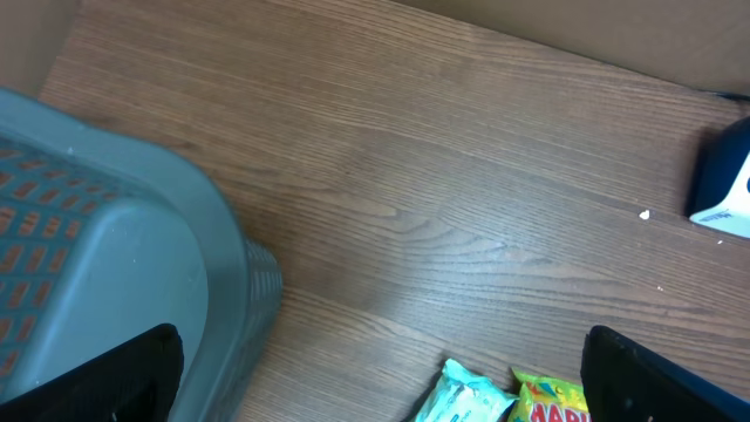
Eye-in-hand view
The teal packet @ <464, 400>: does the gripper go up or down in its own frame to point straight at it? down
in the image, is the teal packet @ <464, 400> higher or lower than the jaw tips lower
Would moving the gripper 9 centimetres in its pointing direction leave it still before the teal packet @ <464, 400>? yes
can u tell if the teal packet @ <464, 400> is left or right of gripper right
